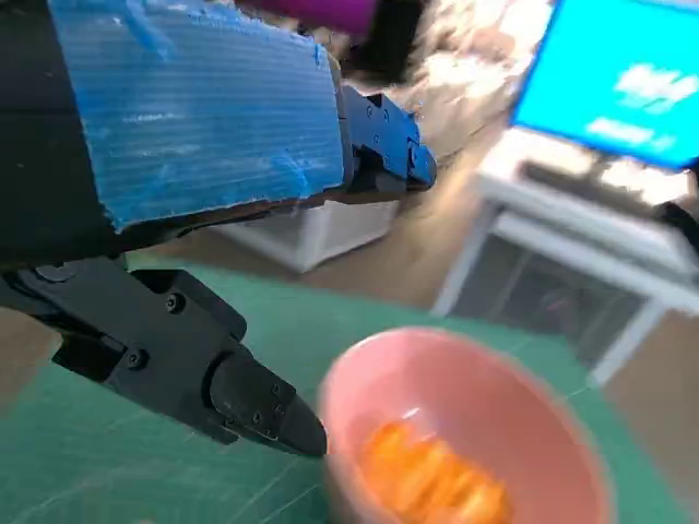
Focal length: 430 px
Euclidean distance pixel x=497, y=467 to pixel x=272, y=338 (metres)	0.246
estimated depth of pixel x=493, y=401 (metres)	0.366
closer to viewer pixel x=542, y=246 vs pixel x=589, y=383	pixel x=589, y=383
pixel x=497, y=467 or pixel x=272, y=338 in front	pixel x=497, y=467
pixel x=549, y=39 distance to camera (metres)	1.058
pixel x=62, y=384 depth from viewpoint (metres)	0.341
